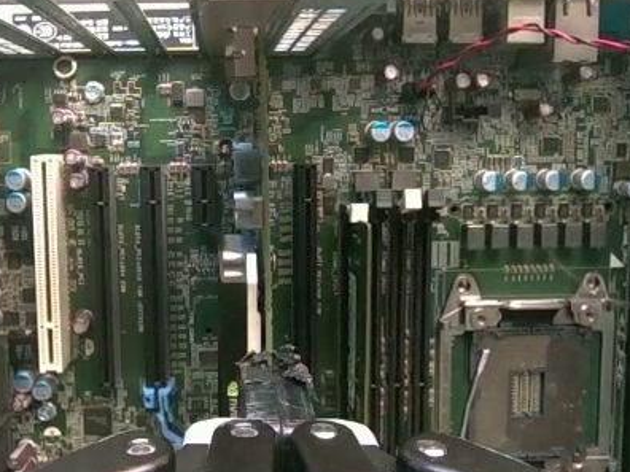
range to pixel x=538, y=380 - 284 mm
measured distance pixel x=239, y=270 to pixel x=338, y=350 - 92 mm
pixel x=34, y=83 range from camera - 235 mm
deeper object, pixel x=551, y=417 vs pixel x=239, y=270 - pixel x=551, y=417
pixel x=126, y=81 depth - 241 mm
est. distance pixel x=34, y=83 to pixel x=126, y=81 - 37 mm
